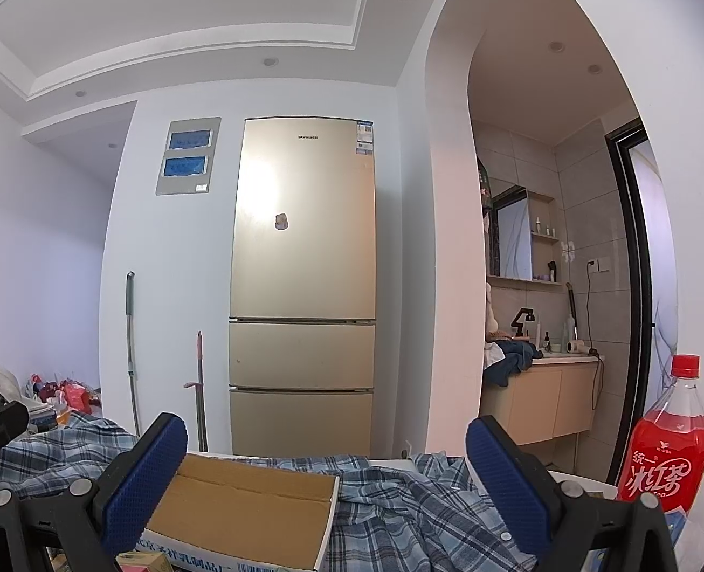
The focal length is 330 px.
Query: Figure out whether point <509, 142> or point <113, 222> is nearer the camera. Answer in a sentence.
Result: That's point <113, 222>.
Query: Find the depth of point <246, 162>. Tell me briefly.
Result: Estimated at 1.18m.
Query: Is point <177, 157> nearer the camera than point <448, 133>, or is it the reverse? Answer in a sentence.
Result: Point <448, 133> is nearer the lens.
